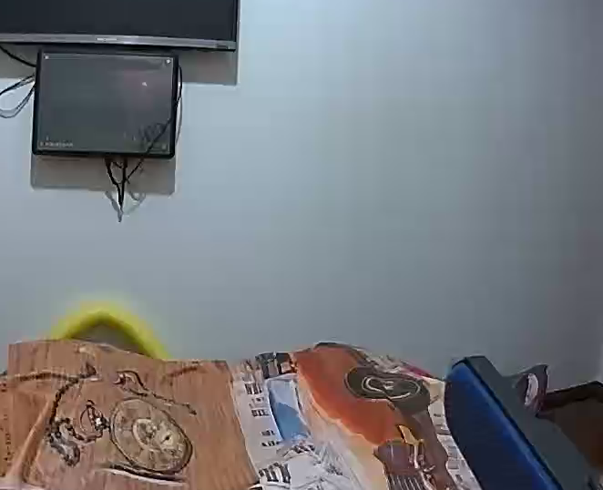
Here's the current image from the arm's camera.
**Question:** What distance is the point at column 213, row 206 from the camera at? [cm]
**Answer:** I'd say 162.0 cm.

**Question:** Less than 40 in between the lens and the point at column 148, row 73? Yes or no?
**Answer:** no

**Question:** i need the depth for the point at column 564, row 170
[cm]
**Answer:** 201.4 cm or so.

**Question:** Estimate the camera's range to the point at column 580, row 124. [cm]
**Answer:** 201.7 cm.

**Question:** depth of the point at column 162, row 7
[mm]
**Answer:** 1424 mm, roughly.

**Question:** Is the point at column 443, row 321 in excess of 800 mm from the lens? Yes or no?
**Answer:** yes

